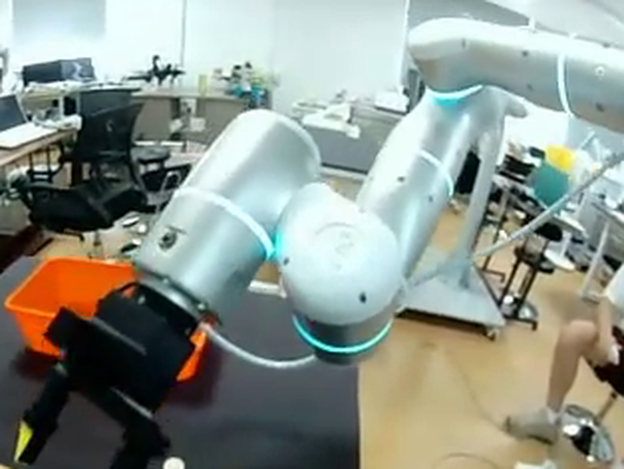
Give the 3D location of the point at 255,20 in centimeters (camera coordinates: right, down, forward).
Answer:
(-50.6, -256.6, 455.6)

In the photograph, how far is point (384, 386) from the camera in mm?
1710

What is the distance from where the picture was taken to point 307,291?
0.315 m

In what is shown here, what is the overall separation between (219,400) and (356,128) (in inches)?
97.30

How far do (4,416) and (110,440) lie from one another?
6.03 inches

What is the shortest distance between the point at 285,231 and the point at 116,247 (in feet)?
7.699

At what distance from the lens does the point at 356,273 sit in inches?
12.33

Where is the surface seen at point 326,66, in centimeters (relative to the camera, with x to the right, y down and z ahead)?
(26.6, -200.3, 478.1)

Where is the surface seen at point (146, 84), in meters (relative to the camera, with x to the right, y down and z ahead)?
(-1.622, -1.654, 4.029)

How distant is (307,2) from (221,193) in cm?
495.4

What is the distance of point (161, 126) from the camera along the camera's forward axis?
12.645ft

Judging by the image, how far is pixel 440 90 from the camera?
498 millimetres

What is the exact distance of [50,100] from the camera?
171.78 inches

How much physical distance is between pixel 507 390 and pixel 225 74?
354.5cm

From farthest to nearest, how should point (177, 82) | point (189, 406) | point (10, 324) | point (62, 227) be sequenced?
point (177, 82) → point (62, 227) → point (10, 324) → point (189, 406)

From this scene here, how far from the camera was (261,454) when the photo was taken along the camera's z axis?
1.469ft

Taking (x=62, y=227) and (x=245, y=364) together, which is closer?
(x=245, y=364)

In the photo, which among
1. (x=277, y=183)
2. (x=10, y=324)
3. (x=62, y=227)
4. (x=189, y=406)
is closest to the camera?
(x=277, y=183)

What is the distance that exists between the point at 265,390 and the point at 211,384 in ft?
0.245

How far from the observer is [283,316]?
713 mm

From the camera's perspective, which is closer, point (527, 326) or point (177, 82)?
point (527, 326)

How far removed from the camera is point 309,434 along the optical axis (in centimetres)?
49.1
